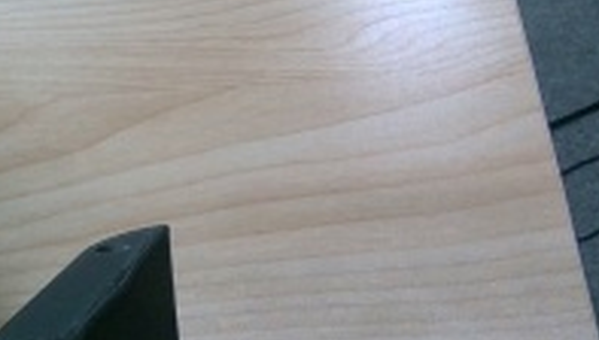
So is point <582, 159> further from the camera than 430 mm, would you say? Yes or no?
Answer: Yes.
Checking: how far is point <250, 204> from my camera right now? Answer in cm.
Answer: 17.3 cm.
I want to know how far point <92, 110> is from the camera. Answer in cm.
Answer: 20.4 cm.
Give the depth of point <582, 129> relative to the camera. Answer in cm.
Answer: 103.5 cm.
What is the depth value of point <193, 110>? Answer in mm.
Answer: 198 mm.
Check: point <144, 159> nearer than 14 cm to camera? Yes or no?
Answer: No.
